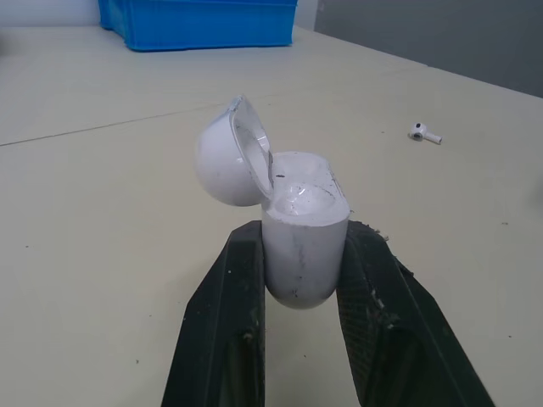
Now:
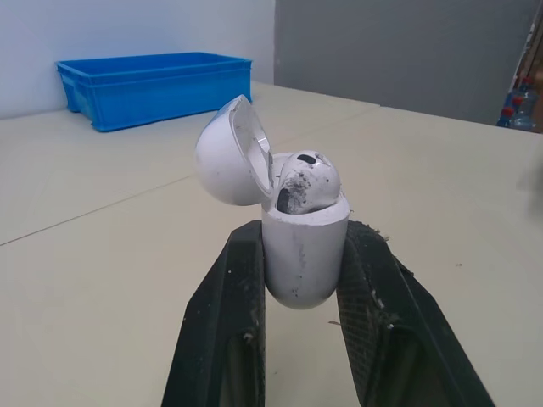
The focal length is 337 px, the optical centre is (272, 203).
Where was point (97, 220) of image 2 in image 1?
[127, 134]
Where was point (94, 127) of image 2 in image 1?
[127, 45]
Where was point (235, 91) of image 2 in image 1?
[277, 29]
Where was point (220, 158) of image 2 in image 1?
moved
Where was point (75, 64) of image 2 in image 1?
out of view
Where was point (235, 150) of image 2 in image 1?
moved
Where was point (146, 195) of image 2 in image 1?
[177, 117]
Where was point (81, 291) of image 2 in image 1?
[109, 196]
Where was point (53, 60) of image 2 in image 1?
out of view
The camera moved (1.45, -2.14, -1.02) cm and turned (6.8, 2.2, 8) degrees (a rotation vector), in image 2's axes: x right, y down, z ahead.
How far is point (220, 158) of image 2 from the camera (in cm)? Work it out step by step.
Same point in image 1: it moved, so can't triangulate
Estimated depth: about 6.7 cm
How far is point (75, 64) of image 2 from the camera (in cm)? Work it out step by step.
Same point in image 1: out of view, so can't triangulate
Estimated depth: about 58.5 cm
